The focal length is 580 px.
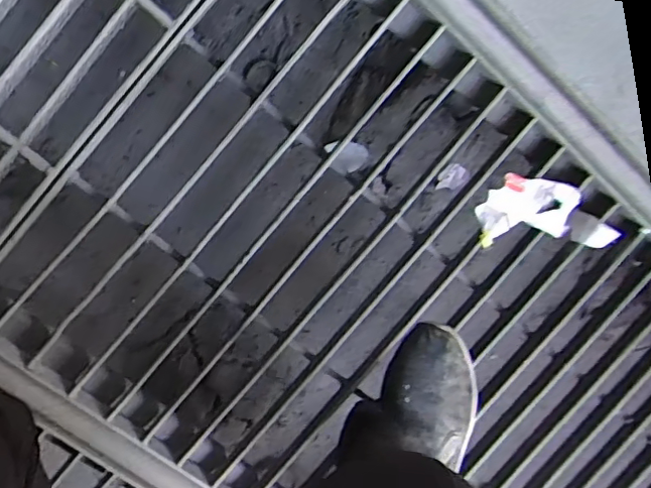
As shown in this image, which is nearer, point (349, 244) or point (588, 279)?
point (588, 279)

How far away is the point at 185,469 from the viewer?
2.038 feet

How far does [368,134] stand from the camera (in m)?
0.744

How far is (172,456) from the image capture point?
0.617 m

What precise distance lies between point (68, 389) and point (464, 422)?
0.404 metres

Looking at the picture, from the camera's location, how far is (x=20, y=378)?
570mm

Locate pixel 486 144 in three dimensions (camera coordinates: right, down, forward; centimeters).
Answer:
(20.3, -12.6, 72.9)

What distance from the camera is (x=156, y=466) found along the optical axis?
61.0 cm

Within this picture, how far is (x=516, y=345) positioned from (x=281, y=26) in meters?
0.500

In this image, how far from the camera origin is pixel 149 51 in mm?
527

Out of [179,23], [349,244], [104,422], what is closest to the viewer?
[179,23]

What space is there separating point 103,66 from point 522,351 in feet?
1.795

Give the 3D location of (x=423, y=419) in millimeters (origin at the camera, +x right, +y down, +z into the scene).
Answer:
(99, 178, 583)

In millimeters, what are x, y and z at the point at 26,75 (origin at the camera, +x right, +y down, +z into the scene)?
(-276, -156, 533)

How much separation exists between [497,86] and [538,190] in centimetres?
11.9

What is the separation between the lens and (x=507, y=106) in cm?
60.9

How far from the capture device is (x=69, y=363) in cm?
59.7

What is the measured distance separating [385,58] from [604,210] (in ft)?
1.058

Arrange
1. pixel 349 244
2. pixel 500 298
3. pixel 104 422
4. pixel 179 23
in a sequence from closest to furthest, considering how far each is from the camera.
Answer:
1. pixel 179 23
2. pixel 104 422
3. pixel 500 298
4. pixel 349 244

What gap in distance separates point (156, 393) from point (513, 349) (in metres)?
0.459

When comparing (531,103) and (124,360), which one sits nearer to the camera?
(531,103)

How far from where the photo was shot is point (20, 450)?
0.479 meters
